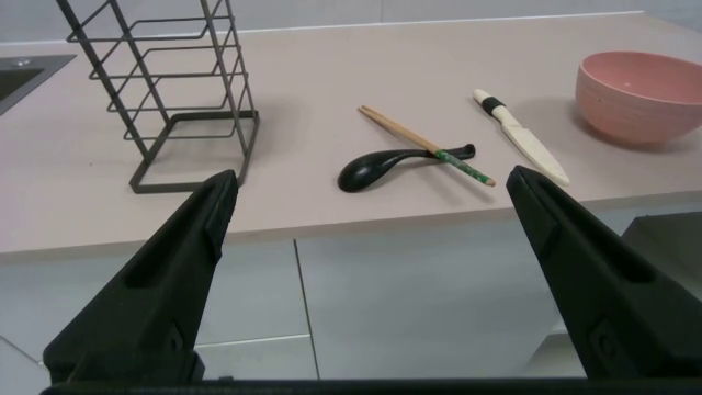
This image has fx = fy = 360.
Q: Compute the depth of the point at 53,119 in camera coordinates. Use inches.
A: It's 20.4 inches away.
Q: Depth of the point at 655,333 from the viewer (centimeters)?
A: Roughly 7.0 centimeters.
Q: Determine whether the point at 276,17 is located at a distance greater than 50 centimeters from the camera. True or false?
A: true
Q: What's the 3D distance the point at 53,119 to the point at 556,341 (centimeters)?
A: Close to 114.4 centimeters.
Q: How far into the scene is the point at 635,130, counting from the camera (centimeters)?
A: Around 39.9 centimeters.
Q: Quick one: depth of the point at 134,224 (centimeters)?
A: The camera is 35.2 centimeters from the point at 134,224.
